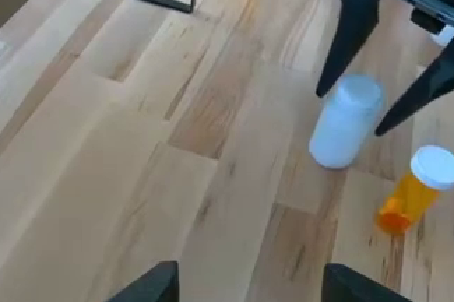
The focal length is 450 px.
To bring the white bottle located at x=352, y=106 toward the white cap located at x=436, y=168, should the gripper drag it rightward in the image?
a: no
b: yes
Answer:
b
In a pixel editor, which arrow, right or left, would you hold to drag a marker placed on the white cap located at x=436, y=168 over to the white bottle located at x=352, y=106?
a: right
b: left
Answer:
b
